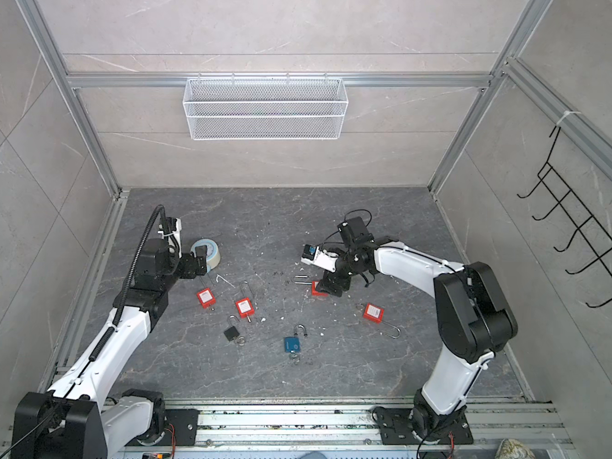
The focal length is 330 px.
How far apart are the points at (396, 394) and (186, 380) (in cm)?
51.0
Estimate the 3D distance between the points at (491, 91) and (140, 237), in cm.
114.1
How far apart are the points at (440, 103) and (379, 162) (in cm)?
26.3
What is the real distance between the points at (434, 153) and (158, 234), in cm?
96.3
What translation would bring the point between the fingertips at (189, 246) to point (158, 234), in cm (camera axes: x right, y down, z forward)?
-4.2, -3.7, -12.2
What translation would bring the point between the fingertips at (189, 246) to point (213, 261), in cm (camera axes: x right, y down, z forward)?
4.3, 5.7, 12.8
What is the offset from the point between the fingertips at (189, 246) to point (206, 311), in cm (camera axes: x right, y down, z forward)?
3.3, 18.8, 7.4
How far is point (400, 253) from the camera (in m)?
0.65
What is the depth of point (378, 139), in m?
1.11
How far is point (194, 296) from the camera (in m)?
0.96
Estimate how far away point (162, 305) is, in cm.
63.2
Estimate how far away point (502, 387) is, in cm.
80.9
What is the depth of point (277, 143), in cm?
112.3
